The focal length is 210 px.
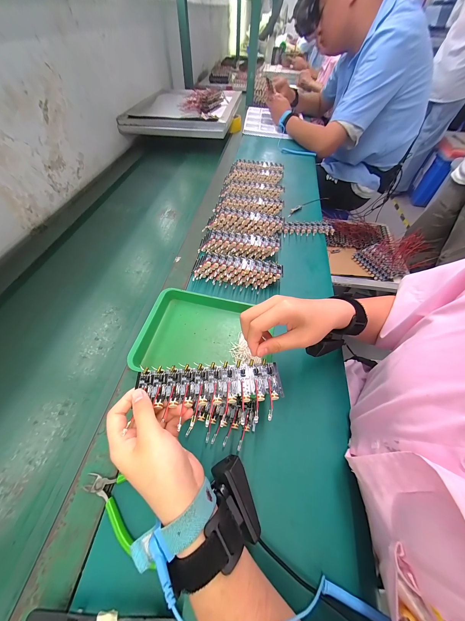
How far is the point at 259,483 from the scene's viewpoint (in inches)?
10.31

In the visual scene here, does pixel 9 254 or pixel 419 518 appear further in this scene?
pixel 9 254

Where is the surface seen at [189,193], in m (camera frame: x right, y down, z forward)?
(-0.216, -0.576, 1.045)

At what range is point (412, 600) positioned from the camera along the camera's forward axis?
0.586ft

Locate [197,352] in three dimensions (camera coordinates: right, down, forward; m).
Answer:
(-0.059, 0.070, 0.356)

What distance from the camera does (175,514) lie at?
0.539 feet

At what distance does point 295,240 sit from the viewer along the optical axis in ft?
1.78

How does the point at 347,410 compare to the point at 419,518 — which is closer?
the point at 419,518

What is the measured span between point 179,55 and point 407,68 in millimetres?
1265

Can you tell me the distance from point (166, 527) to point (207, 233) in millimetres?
504

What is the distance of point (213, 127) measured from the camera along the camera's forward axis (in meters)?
0.81

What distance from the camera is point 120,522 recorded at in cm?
23.2

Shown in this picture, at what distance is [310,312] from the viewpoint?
24.1 cm

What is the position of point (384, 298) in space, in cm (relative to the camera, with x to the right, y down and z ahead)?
(24.6, -2.0, 34.9)

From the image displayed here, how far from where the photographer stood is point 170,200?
106.5cm

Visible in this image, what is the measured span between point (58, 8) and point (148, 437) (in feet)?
3.52

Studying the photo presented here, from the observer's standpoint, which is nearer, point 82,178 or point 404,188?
point 82,178

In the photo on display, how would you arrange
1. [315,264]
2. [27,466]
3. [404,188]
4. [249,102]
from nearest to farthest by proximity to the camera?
[27,466], [315,264], [249,102], [404,188]

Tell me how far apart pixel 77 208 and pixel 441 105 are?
218.5cm

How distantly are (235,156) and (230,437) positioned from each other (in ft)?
3.34

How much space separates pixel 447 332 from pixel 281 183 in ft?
2.20

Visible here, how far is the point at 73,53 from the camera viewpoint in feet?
2.06

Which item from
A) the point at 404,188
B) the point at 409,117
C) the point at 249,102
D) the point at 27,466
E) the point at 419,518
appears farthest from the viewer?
the point at 404,188
